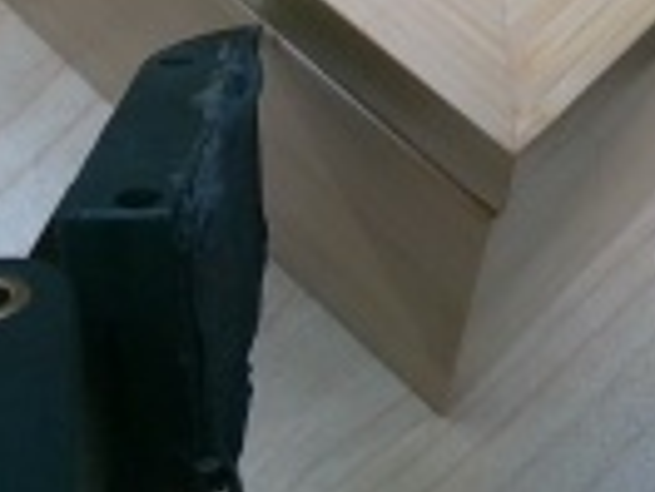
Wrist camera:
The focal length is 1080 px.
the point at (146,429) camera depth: 8.4 centimetres
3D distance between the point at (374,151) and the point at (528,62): 2.0 centimetres
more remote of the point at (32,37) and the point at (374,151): the point at (32,37)
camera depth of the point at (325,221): 12.8 centimetres
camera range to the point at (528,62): 8.3 centimetres
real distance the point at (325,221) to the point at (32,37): 8.2 centimetres
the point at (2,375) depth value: 6.8 centimetres
